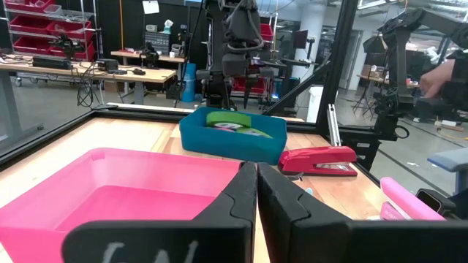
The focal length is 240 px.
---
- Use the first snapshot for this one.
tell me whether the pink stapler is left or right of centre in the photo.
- right
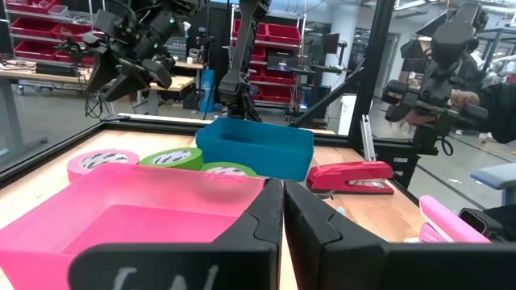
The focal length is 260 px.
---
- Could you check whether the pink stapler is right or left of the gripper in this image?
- right
